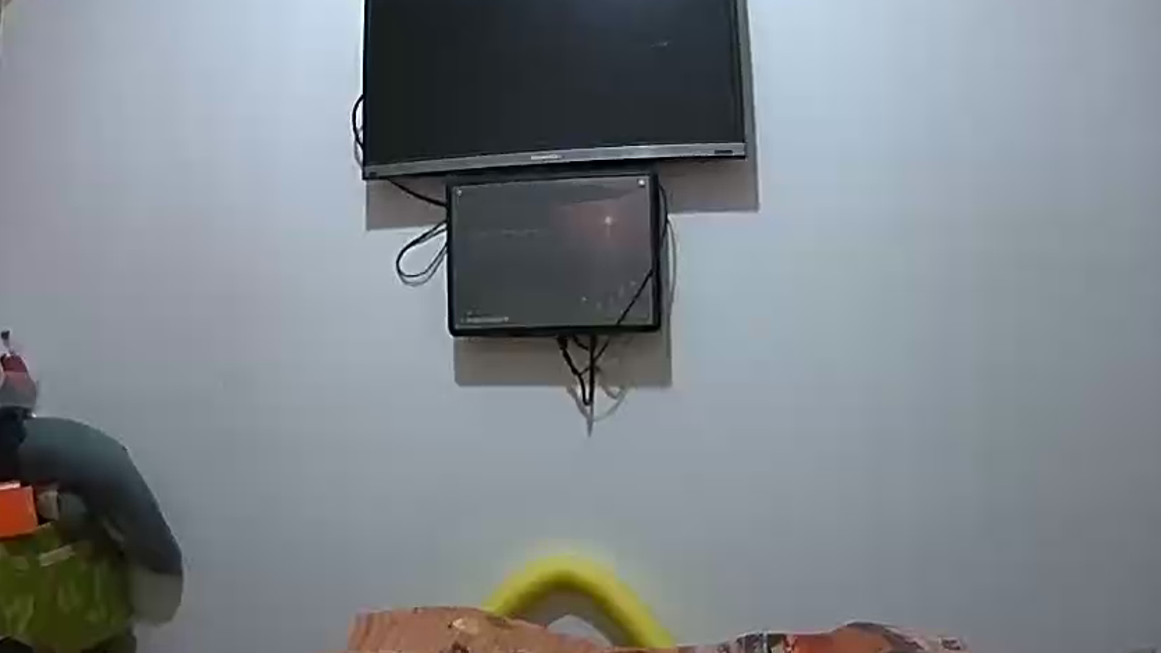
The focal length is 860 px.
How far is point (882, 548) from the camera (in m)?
1.579
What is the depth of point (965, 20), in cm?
141.8
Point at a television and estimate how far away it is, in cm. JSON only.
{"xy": [555, 56], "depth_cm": 150.2}
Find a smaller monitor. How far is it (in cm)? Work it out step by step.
Position in the image: (555, 257)
Edge pixels: (448, 259), (661, 252)
Apparent size = sqrt((661 - 448)^2 + (259 - 252)^2) = 213 px
Real size ≈ 39.4 cm
Depth = focal length * real size / apparent size = 860 * 39.4 / 213 = 159.1 cm
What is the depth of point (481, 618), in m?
1.004
